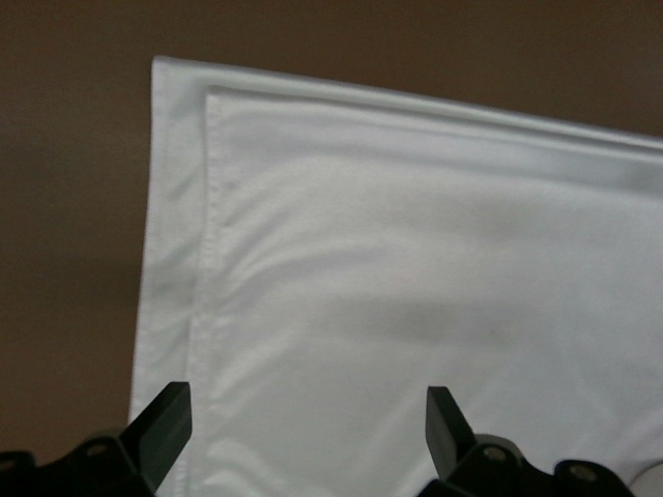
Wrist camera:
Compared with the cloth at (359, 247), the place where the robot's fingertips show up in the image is lower.
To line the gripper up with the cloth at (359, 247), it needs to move 0.030 m right.
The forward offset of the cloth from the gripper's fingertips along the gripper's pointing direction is 0.154 m.
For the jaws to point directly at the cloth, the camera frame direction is up.
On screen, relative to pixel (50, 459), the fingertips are higher.
